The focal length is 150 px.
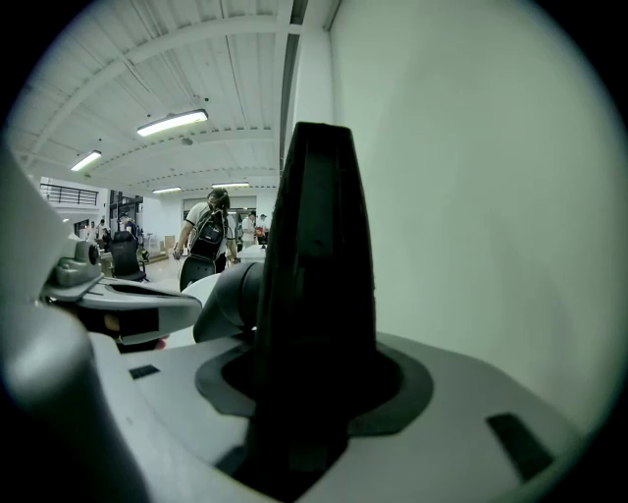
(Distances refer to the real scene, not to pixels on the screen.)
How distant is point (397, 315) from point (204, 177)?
5.271 meters

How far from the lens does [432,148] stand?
7.82 inches

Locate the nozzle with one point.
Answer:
(316, 296)

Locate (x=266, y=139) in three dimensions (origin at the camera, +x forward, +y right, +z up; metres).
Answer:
(2.220, -0.894, 2.045)

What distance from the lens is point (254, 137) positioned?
2132 millimetres

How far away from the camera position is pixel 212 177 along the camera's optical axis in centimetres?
355.5

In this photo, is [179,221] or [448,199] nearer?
[448,199]

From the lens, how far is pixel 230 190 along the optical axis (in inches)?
162.14

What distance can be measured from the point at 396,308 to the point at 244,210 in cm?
493.2

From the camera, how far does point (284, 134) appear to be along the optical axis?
2105mm

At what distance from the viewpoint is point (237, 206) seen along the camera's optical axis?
4.304 meters

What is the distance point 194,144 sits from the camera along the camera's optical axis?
1.955m

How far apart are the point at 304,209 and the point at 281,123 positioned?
2.669m

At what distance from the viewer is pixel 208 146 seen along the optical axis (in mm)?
2264

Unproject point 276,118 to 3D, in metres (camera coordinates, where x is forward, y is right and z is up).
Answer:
(1.663, -0.574, 1.947)

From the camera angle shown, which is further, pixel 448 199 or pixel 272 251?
pixel 448 199

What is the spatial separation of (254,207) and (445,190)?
489.2 cm
